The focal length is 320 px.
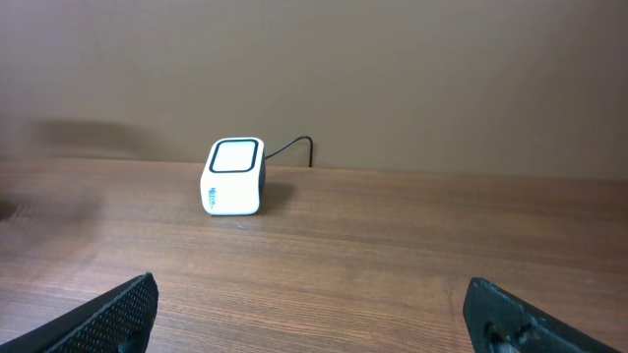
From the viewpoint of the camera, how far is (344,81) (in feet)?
1.880

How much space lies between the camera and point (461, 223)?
0.456m

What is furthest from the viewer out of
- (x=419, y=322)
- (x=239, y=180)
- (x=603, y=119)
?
(x=603, y=119)

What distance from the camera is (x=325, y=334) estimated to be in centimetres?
29.8

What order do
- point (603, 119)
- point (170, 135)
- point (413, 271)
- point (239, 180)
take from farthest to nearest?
point (170, 135) → point (603, 119) → point (239, 180) → point (413, 271)

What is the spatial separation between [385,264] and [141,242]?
1.086ft

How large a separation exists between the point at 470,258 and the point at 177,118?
1.956 ft

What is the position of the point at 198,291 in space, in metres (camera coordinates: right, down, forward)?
(-0.129, 0.128, 0.353)

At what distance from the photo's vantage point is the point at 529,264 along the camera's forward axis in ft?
1.228

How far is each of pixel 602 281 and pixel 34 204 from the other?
83.7cm

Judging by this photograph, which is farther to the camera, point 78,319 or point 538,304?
point 538,304

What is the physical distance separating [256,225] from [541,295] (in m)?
0.353

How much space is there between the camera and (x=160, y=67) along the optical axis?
625 mm

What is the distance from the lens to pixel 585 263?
37.5cm

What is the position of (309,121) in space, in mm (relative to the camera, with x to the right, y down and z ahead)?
(-9, -107, 619)

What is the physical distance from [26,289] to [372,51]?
0.581 metres

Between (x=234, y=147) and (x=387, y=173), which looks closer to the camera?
(x=234, y=147)

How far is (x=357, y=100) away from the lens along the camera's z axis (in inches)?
22.99

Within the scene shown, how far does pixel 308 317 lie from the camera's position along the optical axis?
0.317 meters

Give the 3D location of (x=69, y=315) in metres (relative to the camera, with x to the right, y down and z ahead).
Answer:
(-0.052, 0.029, 0.067)

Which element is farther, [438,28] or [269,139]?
[269,139]

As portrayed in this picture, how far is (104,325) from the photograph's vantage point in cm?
7.1

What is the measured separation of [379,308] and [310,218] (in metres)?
0.186
